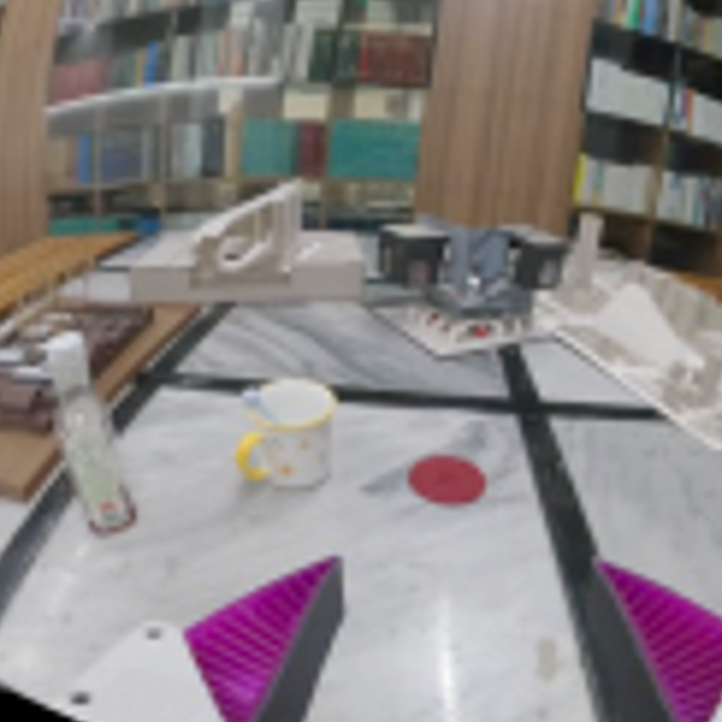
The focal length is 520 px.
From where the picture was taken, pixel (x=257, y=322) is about 1017 millimeters away.
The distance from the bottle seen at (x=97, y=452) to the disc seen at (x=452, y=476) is 396 millimeters.
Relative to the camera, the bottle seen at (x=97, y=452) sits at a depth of 452 millimeters.
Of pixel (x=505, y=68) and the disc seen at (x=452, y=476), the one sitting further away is pixel (x=505, y=68).
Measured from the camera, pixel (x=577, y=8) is 1913 millimeters away.
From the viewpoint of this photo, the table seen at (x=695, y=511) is 507 millimeters away.
